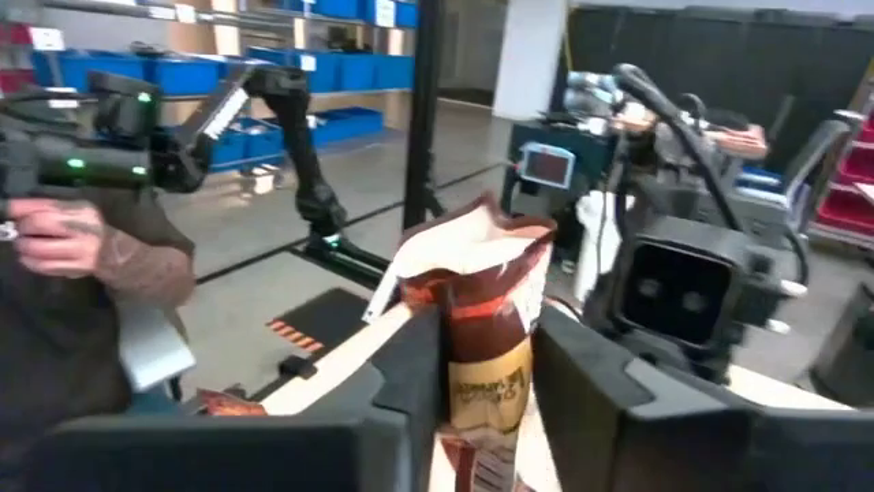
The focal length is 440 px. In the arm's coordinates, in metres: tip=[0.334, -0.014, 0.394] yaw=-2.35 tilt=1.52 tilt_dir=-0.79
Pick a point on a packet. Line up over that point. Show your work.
Packet: at (477, 321)
Where the gripper would land: (481, 324)
Offset right in the image ≈ -0.004 m
Offset up in the image ≈ -0.015 m
Image right, in the arm's axes = (cos(yaw), sin(yaw)) = (cos(-2.35), sin(-2.35)) = (-0.703, -0.711)
Image up, in the arm's axes = (-sin(yaw), cos(yaw)) = (0.711, -0.703)
Move = offset right × image right + offset up × image up = -0.004 × (-0.703, -0.711) + (-0.015) × (0.711, -0.703) = (-0.008, 0.013) m
Goal = tip + move = (0.334, -0.014) + (-0.008, 0.013) = (0.326, -0.001) m
Distance to move = √((-0.008)² + 0.013²) = 0.015 m
Lined up to begin with (within 0.02 m)? 0.015 < 0.02, so yes
